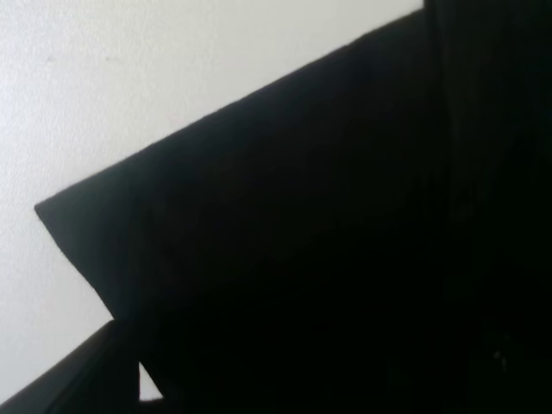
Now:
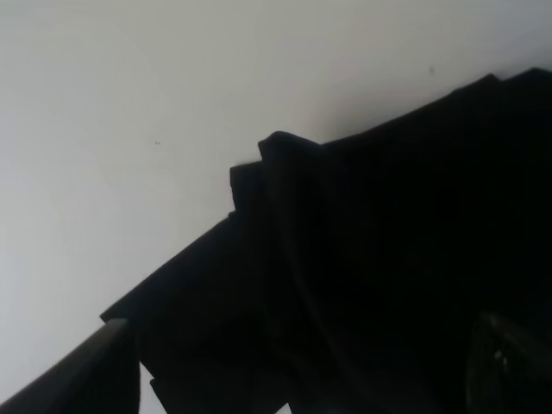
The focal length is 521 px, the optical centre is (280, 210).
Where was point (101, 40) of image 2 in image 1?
out of view
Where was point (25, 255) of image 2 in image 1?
out of view
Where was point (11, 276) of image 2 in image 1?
out of view
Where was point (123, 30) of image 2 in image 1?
out of view
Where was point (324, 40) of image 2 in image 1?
out of view
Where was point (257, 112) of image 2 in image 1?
out of view
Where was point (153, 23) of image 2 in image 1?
out of view
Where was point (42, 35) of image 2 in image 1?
out of view
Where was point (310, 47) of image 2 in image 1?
out of view
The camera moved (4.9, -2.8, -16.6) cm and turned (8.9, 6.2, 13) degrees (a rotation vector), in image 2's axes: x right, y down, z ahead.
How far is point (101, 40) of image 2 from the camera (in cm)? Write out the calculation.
Same point in image 1: out of view, so can't triangulate
Depth ≈ 25.6 cm
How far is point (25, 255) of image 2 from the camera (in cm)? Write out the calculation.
Same point in image 1: out of view, so can't triangulate
Depth ≈ 26.8 cm
